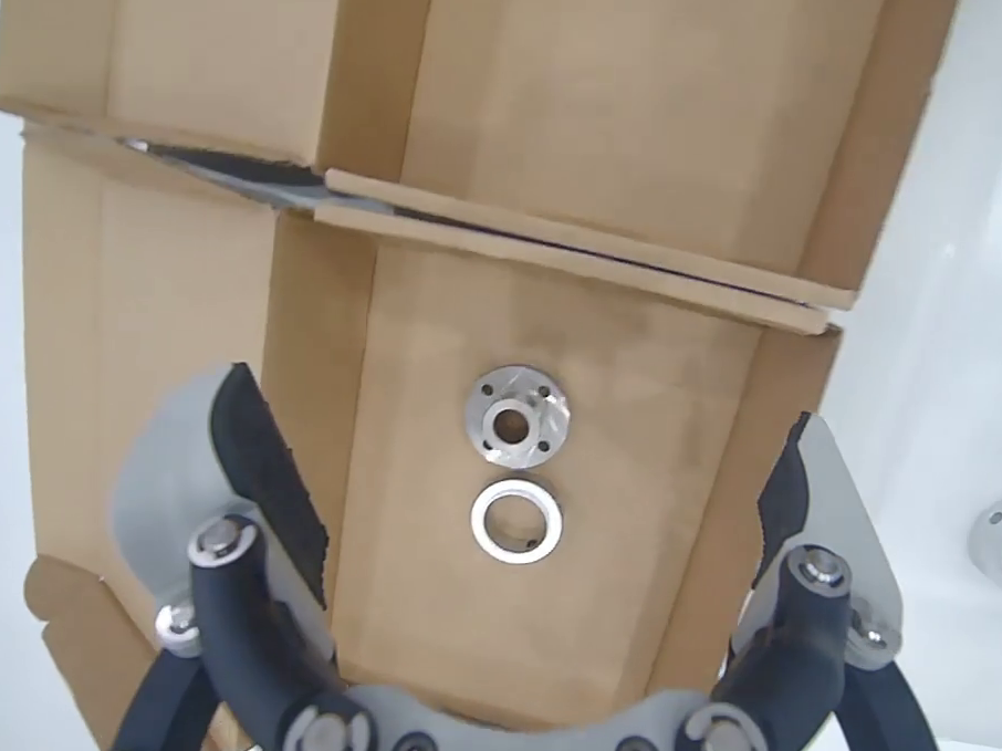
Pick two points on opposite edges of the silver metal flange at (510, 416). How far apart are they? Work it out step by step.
True size ≈ 5.6 cm
Opposite edges: (465, 416), (570, 416)
Size in pixels = 570 − 465 = 105 px
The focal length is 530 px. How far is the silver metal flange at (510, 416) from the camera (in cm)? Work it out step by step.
Distance from the camera = focal length × true size / size in pixels = 530 × 5.6 / 105 = 28.3 cm
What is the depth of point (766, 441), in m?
0.234
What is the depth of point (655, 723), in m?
0.061
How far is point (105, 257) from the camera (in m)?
0.328
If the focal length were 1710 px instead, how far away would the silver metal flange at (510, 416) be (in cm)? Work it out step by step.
Distance from the camera = focal length × true size / size in pixels = 1710 × 5.6 / 105 = 91.2 cm
